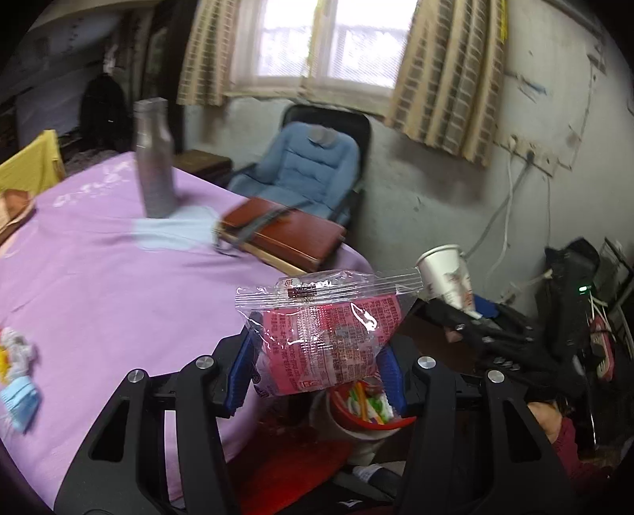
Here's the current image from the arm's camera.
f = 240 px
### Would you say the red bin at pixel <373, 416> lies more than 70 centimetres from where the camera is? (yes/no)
no

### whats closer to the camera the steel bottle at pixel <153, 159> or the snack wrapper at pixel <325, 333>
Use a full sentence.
In the depth comparison of the steel bottle at pixel <153, 159> and the snack wrapper at pixel <325, 333>, the closer one is the snack wrapper.

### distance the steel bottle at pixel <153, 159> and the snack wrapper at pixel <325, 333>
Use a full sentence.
The real-world distance between the steel bottle at pixel <153, 159> and the snack wrapper at pixel <325, 333> is approximately 39.5 centimetres.

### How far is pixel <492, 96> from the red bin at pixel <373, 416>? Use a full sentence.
The distance of pixel <492, 96> from the red bin at pixel <373, 416> is about 96.3 centimetres.

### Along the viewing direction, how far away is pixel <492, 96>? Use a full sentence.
The distance between the lens and pixel <492, 96> is 50.9 centimetres.

